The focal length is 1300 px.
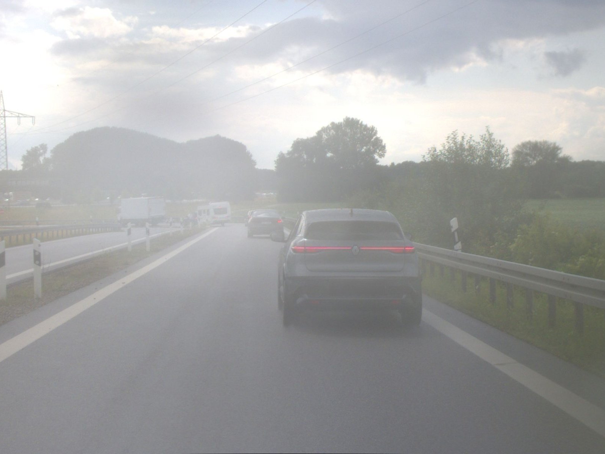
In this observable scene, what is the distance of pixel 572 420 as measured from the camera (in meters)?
9.43

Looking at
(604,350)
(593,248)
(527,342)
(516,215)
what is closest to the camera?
(604,350)

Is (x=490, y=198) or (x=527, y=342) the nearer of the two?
(x=527, y=342)

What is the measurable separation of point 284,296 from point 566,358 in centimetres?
341

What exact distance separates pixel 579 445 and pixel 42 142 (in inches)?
619

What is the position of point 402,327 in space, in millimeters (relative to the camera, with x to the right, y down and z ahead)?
(1173, 1164, 15173)

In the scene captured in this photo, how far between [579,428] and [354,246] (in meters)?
6.34

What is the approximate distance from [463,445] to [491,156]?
32066 millimetres

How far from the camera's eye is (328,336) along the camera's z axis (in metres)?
15.1

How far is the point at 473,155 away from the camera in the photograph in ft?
128

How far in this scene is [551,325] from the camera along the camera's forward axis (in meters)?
16.5

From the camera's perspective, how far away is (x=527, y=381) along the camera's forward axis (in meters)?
11.5

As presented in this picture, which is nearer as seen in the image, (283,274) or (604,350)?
(604,350)

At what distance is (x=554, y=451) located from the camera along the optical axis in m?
8.16

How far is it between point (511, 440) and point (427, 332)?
660 centimetres

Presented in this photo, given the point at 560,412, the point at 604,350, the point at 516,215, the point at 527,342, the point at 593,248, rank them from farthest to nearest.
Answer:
1. the point at 516,215
2. the point at 593,248
3. the point at 527,342
4. the point at 604,350
5. the point at 560,412

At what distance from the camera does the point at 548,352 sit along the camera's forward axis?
13959 mm

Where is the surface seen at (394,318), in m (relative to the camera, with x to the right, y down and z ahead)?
(1.08, 1.06, 15.20)

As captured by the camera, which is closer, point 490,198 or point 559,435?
point 559,435

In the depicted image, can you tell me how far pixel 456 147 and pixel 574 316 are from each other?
71.5 feet

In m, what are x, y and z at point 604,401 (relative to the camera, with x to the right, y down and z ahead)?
(2.40, 1.38, 10.35)

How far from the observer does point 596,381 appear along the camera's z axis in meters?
11.6

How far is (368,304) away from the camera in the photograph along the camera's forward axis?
15188 millimetres
